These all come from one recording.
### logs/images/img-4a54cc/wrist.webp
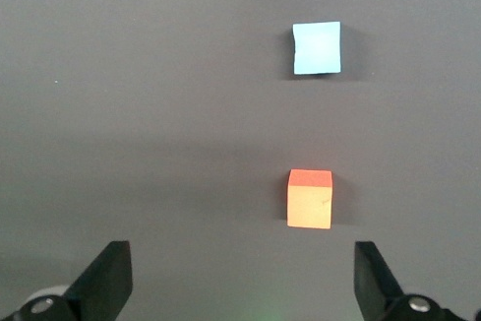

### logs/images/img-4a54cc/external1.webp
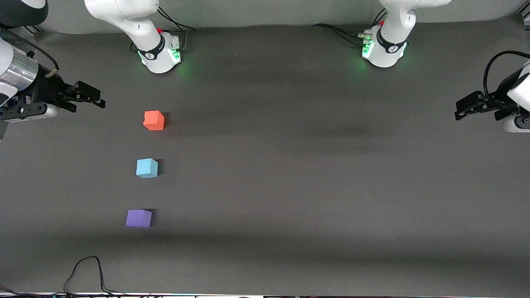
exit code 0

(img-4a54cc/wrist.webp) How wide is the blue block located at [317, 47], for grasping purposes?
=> ~5.9 cm
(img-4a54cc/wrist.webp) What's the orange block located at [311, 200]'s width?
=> ~6.2 cm
